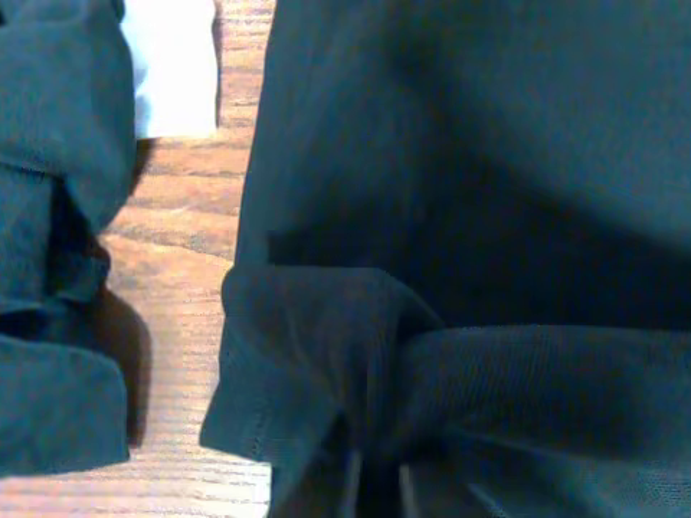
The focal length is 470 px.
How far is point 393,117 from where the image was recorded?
0.169 m

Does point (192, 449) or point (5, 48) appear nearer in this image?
point (5, 48)

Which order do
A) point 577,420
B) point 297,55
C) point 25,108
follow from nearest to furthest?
1. point 577,420
2. point 25,108
3. point 297,55

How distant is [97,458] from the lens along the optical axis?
162 mm

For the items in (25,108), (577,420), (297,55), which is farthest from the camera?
(297,55)

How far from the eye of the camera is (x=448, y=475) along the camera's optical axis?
2.47 inches

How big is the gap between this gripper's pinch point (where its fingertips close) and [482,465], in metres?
0.067

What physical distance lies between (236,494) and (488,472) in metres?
0.087

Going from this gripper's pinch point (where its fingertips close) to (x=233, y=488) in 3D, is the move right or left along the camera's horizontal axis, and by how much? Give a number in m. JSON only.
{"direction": "left", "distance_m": 0.043}

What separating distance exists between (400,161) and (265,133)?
0.052 meters

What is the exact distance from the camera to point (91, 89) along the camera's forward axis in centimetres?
15.2

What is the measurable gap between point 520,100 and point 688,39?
6.3cm

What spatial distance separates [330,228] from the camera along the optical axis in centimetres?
16.6

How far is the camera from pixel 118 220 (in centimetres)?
18.3

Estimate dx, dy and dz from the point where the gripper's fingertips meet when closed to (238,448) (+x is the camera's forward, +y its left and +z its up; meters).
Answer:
(0.060, 0.039, -0.028)

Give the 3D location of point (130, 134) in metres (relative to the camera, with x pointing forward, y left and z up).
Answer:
(0.165, 0.074, 0.043)

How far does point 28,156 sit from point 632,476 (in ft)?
0.705

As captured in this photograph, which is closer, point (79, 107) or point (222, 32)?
point (79, 107)

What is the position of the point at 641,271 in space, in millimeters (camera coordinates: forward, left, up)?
(154, -101, -4)

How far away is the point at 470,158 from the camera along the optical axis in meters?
0.166

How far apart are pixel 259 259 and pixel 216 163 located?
0.043 metres

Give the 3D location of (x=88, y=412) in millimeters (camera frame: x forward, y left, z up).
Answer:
(164, 88, -52)

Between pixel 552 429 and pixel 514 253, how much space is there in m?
0.059

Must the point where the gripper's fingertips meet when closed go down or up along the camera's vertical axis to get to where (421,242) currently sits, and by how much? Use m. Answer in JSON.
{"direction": "up", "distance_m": 0.040}

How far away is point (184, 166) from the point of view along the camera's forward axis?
0.182 meters

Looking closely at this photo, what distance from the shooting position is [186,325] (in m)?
0.174
